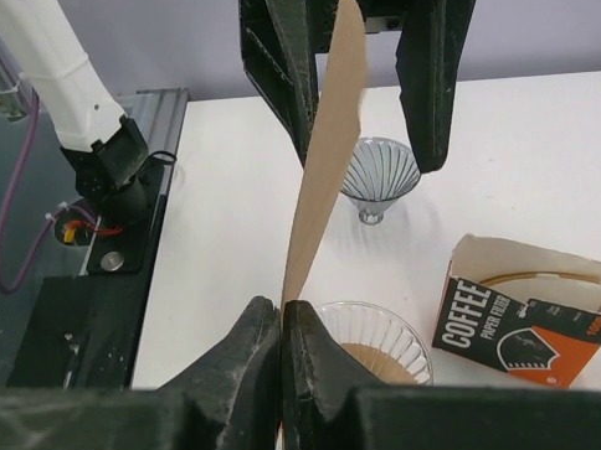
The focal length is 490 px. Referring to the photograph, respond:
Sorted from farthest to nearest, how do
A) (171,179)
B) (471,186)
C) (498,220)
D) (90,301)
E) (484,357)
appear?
(171,179)
(471,186)
(498,220)
(90,301)
(484,357)

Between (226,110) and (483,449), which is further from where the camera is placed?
(226,110)

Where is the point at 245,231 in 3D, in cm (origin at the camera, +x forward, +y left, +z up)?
(63.3, 7.2, -0.8)

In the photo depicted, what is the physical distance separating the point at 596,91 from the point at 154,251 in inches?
28.16

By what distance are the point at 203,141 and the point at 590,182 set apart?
55.1 centimetres

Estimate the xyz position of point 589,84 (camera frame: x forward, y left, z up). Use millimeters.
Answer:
(790, -460, 223)

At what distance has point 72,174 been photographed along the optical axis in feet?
2.39

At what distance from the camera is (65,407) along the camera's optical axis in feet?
0.10

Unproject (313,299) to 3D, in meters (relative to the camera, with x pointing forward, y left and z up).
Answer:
(0.558, -0.015, -0.086)

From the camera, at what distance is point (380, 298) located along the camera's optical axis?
554mm

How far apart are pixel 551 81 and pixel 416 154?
711mm

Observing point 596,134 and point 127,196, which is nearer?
point 127,196

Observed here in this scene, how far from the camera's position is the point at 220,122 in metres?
0.79

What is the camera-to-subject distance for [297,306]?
0.428 feet

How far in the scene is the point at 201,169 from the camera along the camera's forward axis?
2.358 feet

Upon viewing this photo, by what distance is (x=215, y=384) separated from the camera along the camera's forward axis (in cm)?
7.8

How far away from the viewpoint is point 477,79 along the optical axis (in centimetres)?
84.6

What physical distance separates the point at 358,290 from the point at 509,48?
51.3cm

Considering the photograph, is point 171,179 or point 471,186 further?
point 171,179

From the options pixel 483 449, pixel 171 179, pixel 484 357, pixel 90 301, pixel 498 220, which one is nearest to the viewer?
pixel 483 449

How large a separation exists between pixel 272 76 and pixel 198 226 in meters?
0.45

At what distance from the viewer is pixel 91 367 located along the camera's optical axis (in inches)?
20.28

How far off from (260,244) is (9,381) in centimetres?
31.9
